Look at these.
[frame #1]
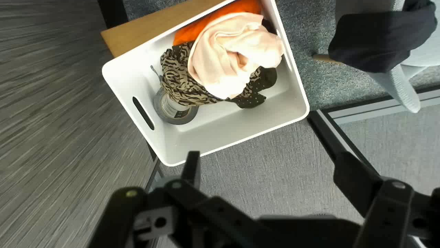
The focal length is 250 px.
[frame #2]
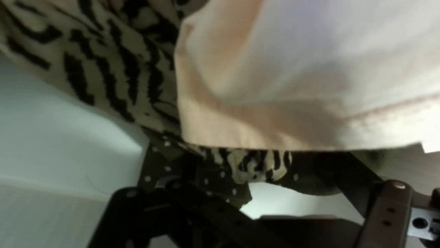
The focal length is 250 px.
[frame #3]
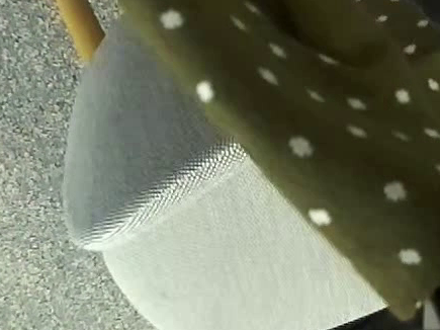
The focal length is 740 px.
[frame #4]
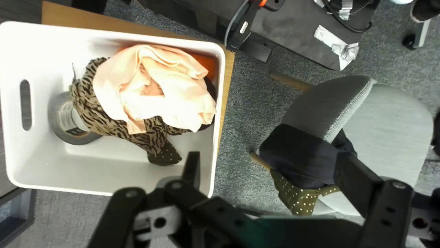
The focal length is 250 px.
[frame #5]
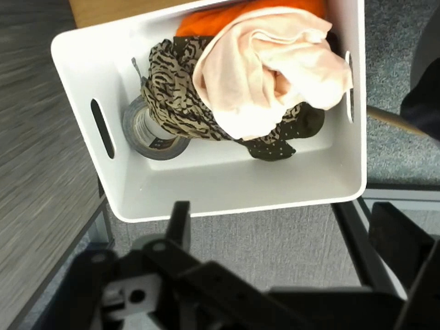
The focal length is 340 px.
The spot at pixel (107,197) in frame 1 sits 36.1 inches from the camera.
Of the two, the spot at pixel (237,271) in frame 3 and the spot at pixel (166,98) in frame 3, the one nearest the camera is the spot at pixel (166,98) in frame 3.
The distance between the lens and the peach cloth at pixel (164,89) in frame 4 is 17.7 inches.
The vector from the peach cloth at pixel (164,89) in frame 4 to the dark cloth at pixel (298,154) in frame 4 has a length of 11.4 inches.
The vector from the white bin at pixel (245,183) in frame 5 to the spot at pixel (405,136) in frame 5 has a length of 38.8 inches.
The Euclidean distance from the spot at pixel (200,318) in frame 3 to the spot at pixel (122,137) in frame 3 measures 17.3 inches.
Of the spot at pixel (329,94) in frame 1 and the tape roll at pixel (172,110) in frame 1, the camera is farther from the spot at pixel (329,94) in frame 1.
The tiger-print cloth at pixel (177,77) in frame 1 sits 25.1 inches from the camera.
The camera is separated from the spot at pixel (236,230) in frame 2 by 3.2 inches.
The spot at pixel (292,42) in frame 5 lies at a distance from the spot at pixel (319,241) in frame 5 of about 46.1 inches.
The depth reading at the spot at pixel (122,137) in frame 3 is 20.7 inches.
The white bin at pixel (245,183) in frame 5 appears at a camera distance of 22.7 inches.
